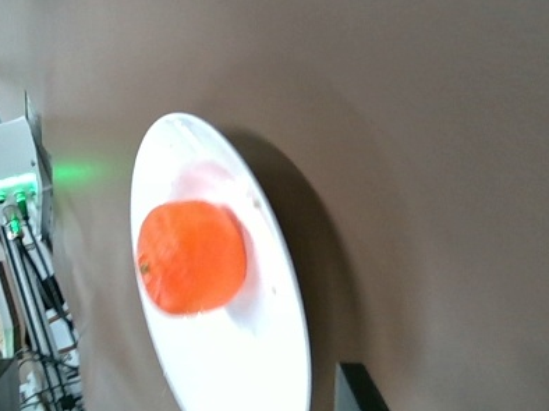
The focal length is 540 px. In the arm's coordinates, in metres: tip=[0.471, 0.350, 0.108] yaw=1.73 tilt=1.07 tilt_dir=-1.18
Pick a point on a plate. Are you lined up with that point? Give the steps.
Plate: pixel (243, 400)
Where the gripper would land, going straight down: (413, 287)
Offset right in the picture ≈ -0.101 m
Offset up in the picture ≈ -0.122 m
Picture right, in the arm's axes = (cos(yaw), sin(yaw)) = (cos(1.73), sin(1.73)) = (-0.159, 0.987)
Picture up, in the arm's axes = (-sin(yaw), cos(yaw)) = (-0.987, -0.159)
Move = offset right × picture right + offset up × picture up = -0.101 × (-0.159, 0.987) + (-0.122) × (-0.987, -0.159) = (0.136, -0.080) m
Target = tip + move = (0.471, 0.350) + (0.136, -0.080) = (0.607, 0.270) m
Distance to move = √(0.136² + (-0.080)²) = 0.158 m
Lined up (within 0.02 m)? 0.158 ≥ 0.02, so no
